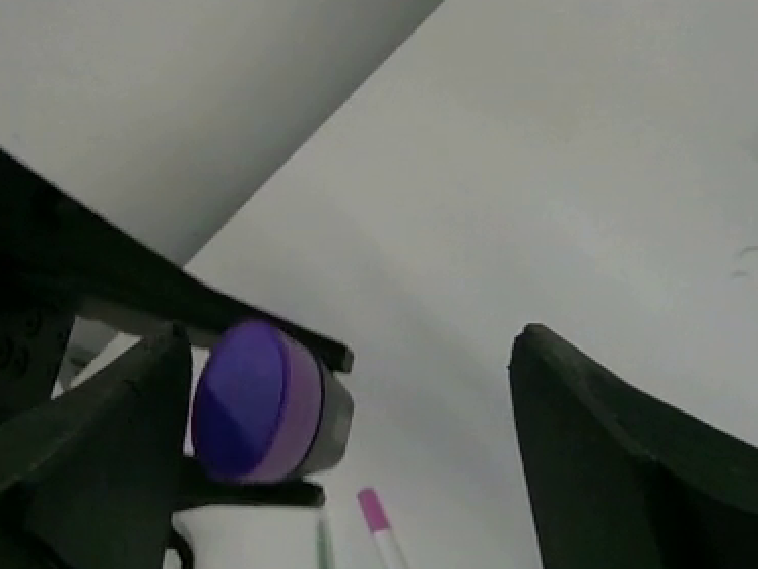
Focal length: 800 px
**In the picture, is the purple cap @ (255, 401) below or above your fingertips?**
In the picture, the purple cap @ (255, 401) is below the fingertips.

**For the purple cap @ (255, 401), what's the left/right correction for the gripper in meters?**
It's 0.016 m to the left.

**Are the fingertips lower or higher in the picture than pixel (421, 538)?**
In the picture, the fingertips appear higher than pixel (421, 538).

